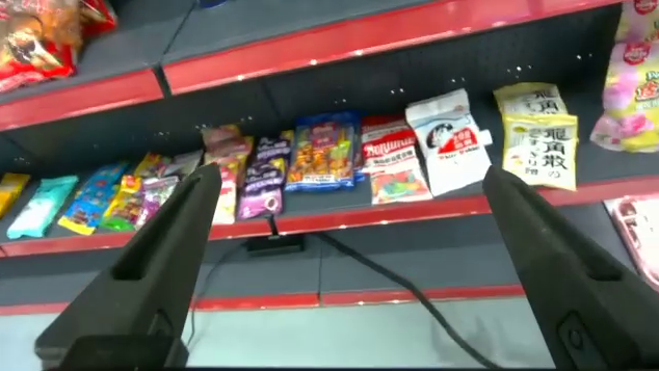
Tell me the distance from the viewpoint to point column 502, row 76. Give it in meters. about 0.808 m
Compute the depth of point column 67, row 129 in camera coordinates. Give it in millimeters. about 1008 mm
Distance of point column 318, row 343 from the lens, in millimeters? about 1073 mm
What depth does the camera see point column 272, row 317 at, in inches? about 45.1 in
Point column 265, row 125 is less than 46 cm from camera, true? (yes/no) no
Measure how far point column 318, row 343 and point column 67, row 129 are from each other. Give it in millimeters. about 997 mm
